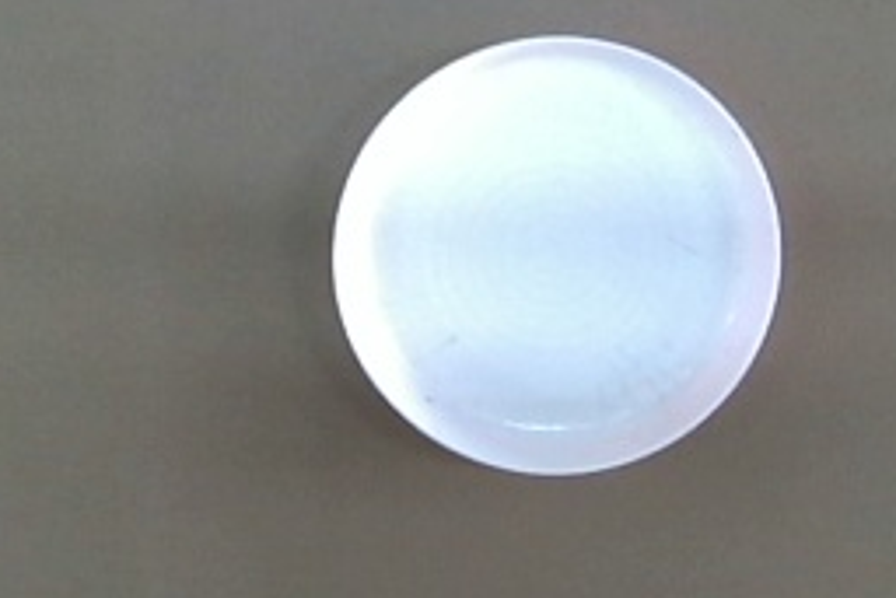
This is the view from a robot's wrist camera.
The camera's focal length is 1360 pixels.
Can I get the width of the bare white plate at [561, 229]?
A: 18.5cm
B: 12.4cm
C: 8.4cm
A

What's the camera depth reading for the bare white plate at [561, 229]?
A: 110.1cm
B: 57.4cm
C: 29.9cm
B

